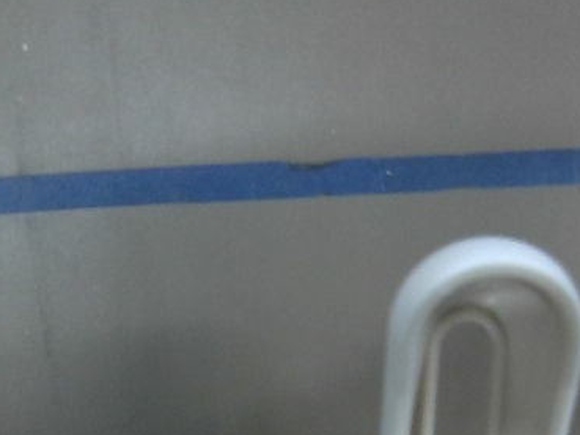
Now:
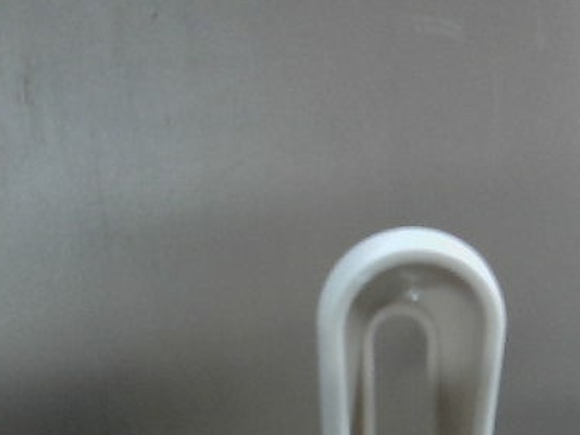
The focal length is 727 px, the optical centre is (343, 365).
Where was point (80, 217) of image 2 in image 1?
out of view
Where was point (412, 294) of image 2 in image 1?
moved
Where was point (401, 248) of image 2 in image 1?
moved
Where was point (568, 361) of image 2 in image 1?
out of view
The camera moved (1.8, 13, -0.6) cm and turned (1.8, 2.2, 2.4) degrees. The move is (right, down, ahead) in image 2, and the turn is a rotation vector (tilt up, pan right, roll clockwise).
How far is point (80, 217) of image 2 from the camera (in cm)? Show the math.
Same point in image 1: out of view, so can't triangulate
Depth ≈ 21.8 cm
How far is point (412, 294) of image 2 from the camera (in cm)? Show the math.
Same point in image 1: it moved, so can't triangulate
Depth ≈ 13.8 cm
